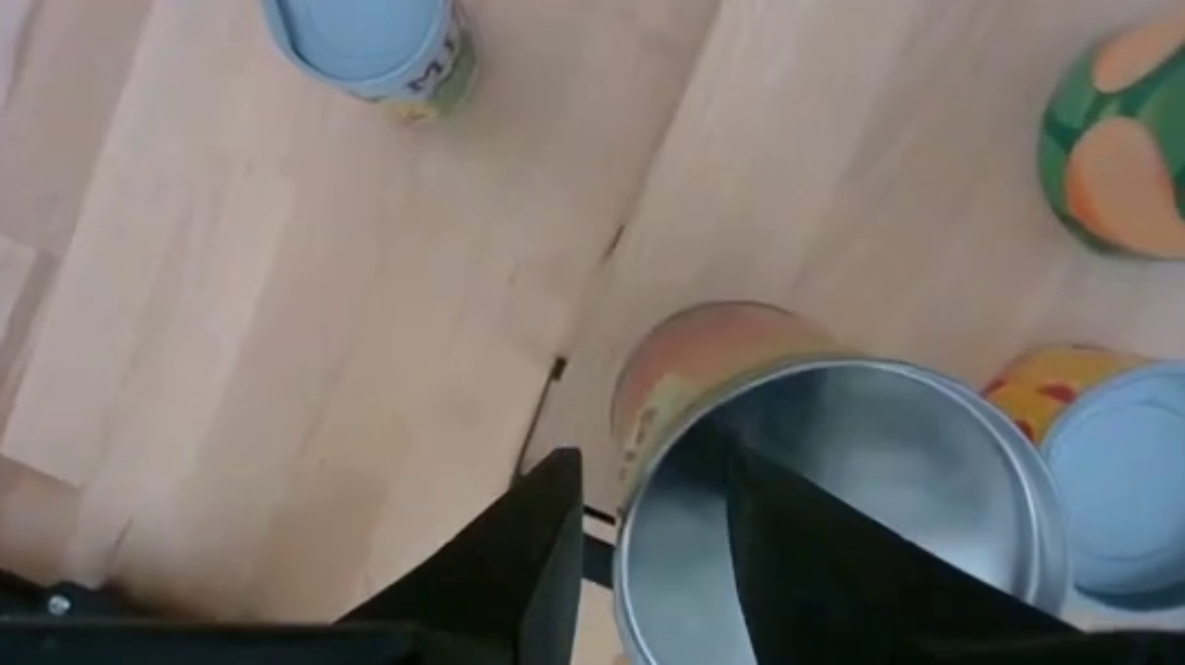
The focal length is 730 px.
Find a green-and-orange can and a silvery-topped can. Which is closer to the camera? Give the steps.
Green-and-orange can: at (1166, 128), depth ≈ 15.2 cm
Silvery-topped can: at (367, 21), depth ≈ 25.3 cm
Depths: 15.2 < 25.3
Closer: green-and-orange can
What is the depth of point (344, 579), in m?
0.367
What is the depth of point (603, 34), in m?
0.329
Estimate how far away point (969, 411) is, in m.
0.117
